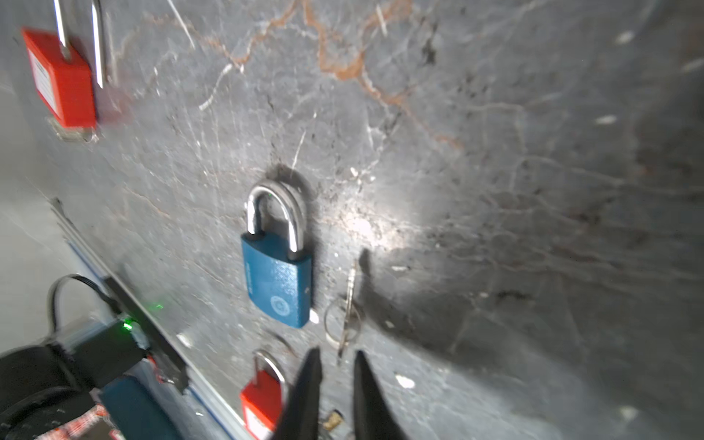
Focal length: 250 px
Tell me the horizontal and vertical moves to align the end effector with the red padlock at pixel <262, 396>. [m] 0.048 m left, then 0.085 m down
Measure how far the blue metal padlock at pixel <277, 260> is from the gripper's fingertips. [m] about 0.043 m
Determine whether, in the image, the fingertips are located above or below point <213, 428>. above
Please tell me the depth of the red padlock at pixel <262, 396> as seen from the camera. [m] about 0.165 m
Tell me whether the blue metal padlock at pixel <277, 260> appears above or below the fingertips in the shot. above
